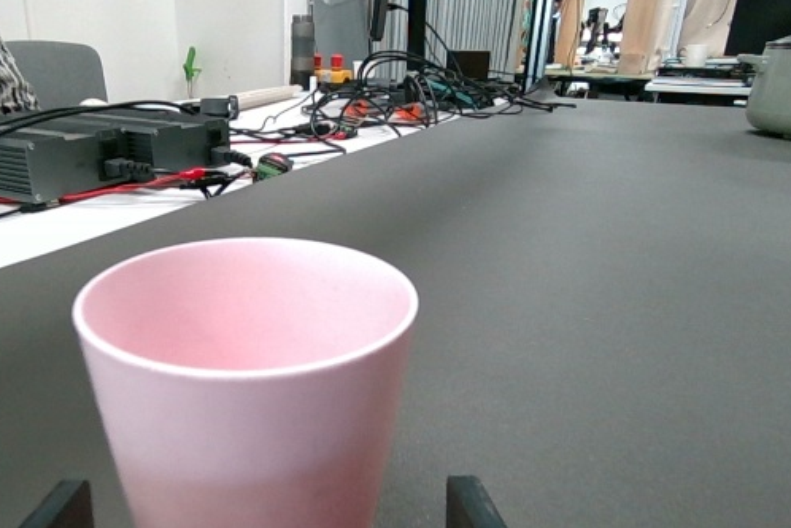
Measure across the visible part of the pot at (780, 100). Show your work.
Real span ≈ 14.2 cm
Edge pixels: (776, 40), (776, 132)
Span in pixels = 132 - 40 = 92 px
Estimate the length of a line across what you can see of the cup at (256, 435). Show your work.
Real span ≈ 6.2 cm
Edge pixels: (120, 474), (400, 395)
Span in pixels = √((400 - 120)² + (474 - 395)²) = 291 px
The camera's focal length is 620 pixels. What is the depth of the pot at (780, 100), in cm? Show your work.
Depth = focal length × real span / span in pixels = 620 × 14.2 / 92 = 95.7 cm
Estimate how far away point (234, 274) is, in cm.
17.1
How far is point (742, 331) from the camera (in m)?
0.312
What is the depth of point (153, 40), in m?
2.695
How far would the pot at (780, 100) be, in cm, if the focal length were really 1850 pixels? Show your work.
Depth = focal length × real span / span in pixels = 1850 × 14.2 / 92 = 285.5 cm
